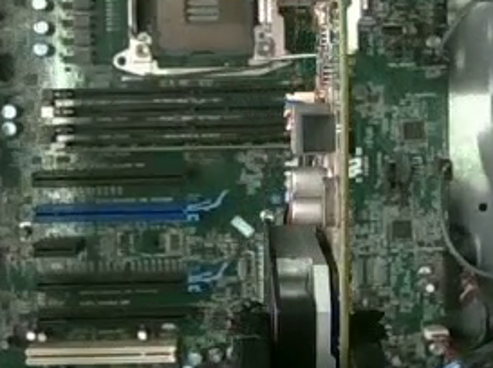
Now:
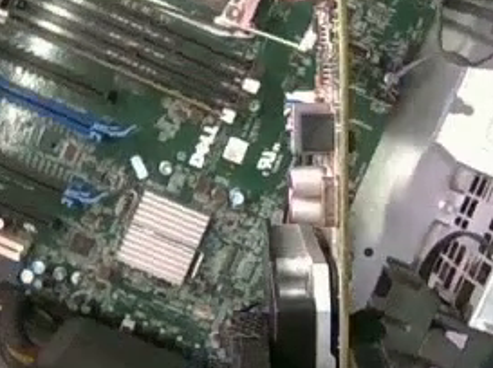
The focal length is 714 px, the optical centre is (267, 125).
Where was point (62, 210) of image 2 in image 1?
[191, 297]
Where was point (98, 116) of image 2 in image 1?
[185, 198]
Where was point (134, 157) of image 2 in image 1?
[234, 220]
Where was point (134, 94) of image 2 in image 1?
[208, 163]
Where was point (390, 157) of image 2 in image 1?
[467, 113]
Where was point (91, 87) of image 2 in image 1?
[167, 175]
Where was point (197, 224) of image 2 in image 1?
hidden
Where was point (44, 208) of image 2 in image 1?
[174, 303]
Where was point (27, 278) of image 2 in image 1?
out of view
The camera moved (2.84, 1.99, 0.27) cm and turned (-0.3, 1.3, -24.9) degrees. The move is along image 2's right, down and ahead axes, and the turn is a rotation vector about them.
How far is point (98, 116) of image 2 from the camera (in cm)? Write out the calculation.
Same point in image 1: (185, 198)
Lens distortion: small
With the camera's turn undone = (185, 198) rotated by (0.3, -1.3, 24.9) degrees = (147, 150)
Shift in x = 147 − 98 = 49 px
Pixels from centre = 147 − 267 = -120 px
Depth = (focal length × move right − pixels from centre × move ahead) ÷ shift = (714 × 2.84 − (-120) × 0.27) ÷ 49 = (2027.76 − (-32.4)) ÷ 49 = 2060.16 ÷ 49 = 42.0 cm
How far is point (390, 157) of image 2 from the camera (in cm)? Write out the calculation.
Same point in image 1: (467, 113)
Lens distortion: small
With the camera's turn undone = (467, 113) rotated by (0.3, -1.3, 24.9) degrees = (437, 191)
Shift in x = 437 − 390 = 47 px
Pixels from centre = 437 − 267 = 170 px
Depth = (focal length × move right − pixels from centre × move ahead) ÷ shift = (714 × 2.84 − 170 × 0.27) ÷ 47 = (2027.76 − 45.9) ÷ 47 = 1981.86 ÷ 47 = 42.2 cm
